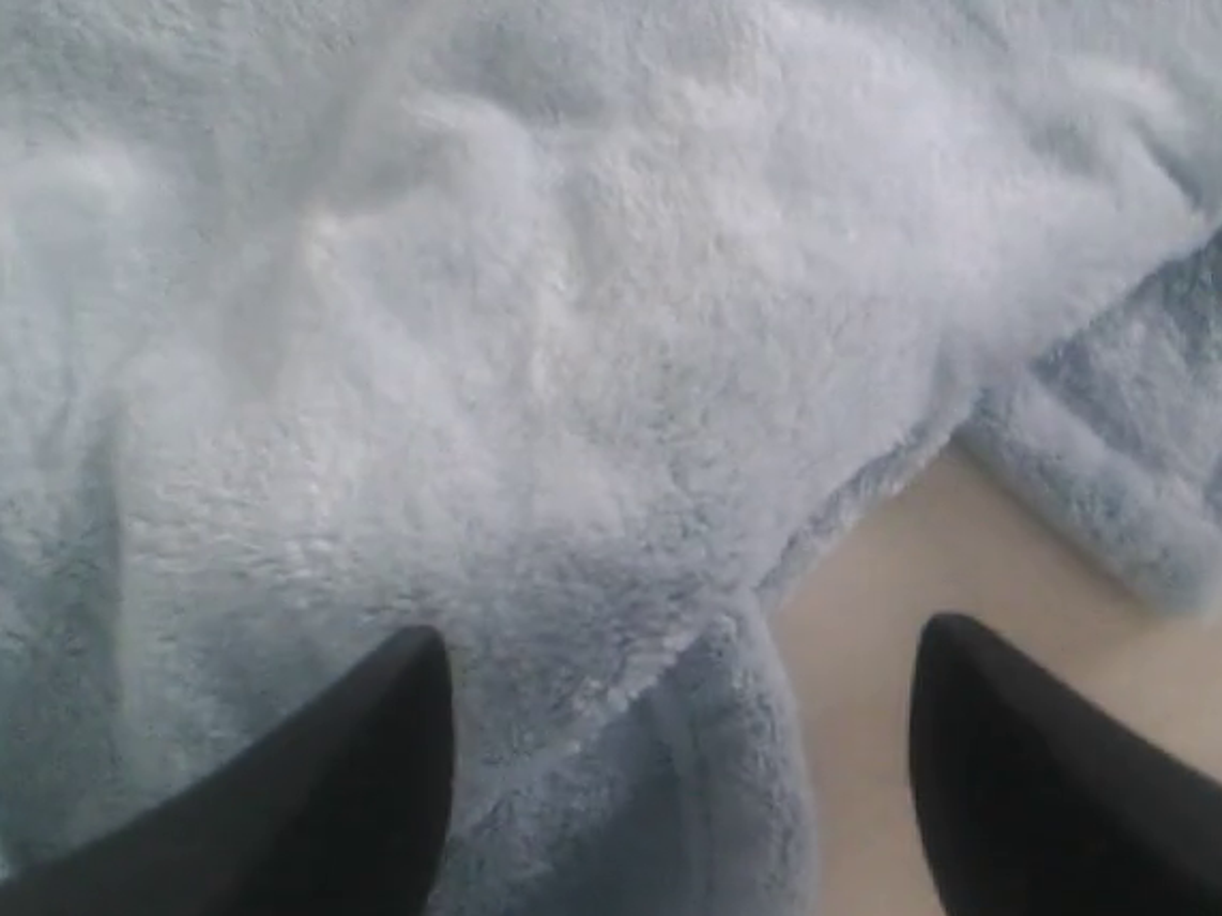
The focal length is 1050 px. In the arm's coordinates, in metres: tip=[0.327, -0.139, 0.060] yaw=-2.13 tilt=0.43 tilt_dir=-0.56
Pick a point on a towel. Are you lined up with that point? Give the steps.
Towel: pixel (510, 326)
Spot straight below the gripper: (690, 687)
Offset right in the image ≈ -0.026 m
Offset up in the image ≈ 0.055 m
Image right, in the arm's axes = (cos(yaw), sin(yaw)) = (cos(-2.13), sin(-2.13)) = (-0.531, -0.848)
Image up, in the arm's axes = (-sin(yaw), cos(yaw)) = (0.848, -0.531)
Move = offset right × image right + offset up × image up = -0.026 × (-0.531, -0.848) + 0.055 × (0.848, -0.531) = (0.060, -0.007) m
New position = tip + move = (0.327, -0.139) + (0.060, -0.007) = (0.387, -0.146) m
Distance to move = √(0.060² + (-0.007)²) = 0.060 m
Lined up (within 0.02 m)? 0.060 ≥ 0.02, so no
